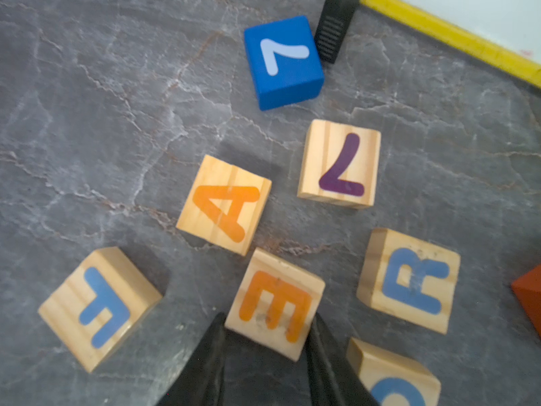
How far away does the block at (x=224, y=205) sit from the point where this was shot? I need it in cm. 8.9 centimetres
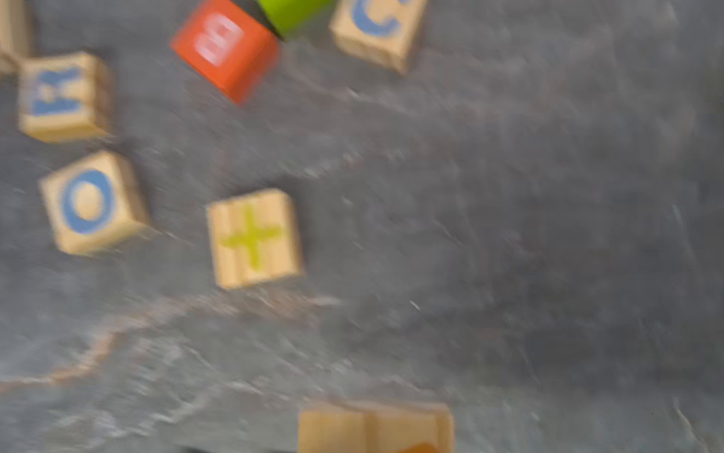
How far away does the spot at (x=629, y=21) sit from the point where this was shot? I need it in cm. 19.2 centimetres
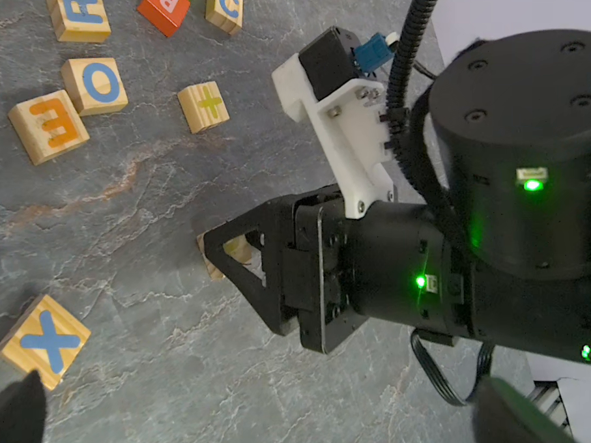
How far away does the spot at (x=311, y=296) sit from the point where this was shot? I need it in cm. 21.4 centimetres
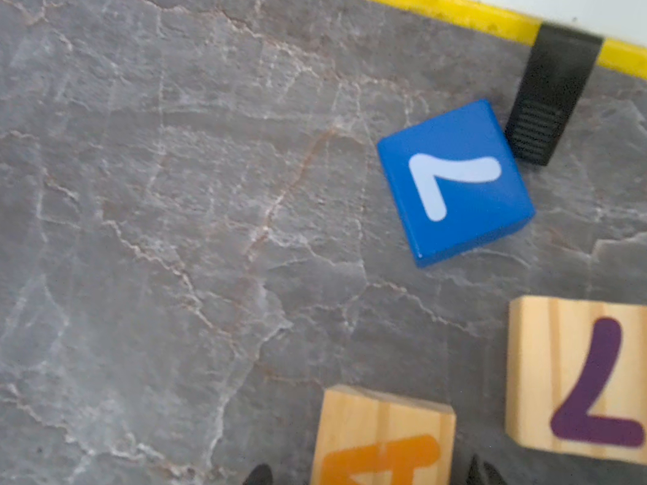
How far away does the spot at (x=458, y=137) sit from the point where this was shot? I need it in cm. 9.5 centimetres
